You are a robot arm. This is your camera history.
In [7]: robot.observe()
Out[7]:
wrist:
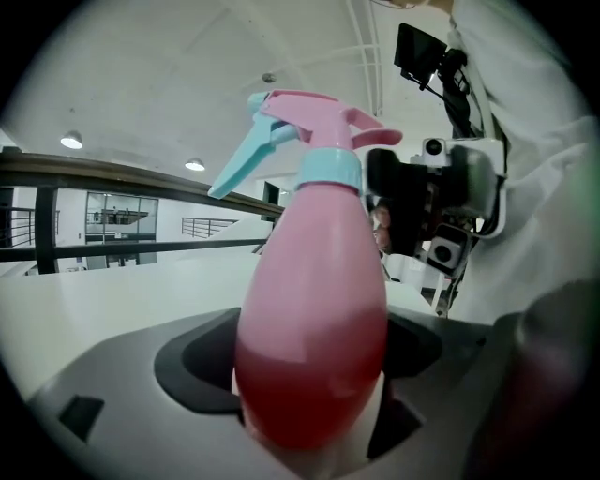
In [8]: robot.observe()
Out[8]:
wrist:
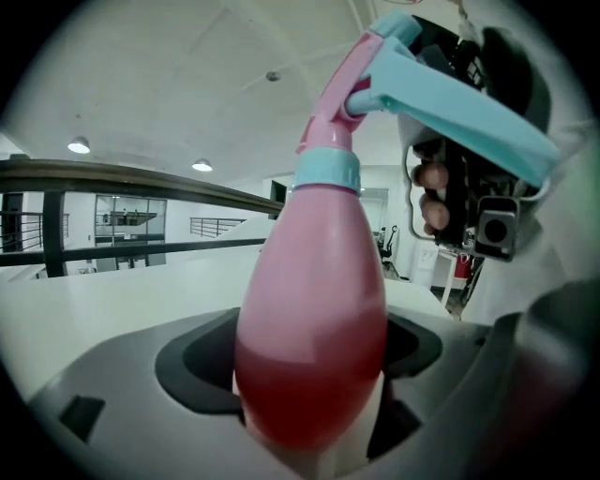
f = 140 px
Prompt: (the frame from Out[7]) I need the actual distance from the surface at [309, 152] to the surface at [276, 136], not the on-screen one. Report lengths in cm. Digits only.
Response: 5.2

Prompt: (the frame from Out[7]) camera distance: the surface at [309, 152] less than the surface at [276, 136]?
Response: yep

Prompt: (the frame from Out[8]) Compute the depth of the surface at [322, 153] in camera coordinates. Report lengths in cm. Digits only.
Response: 6.1

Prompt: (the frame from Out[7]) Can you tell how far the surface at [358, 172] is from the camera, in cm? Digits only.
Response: 6.4

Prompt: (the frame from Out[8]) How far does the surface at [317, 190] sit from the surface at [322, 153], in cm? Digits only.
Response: 1.9

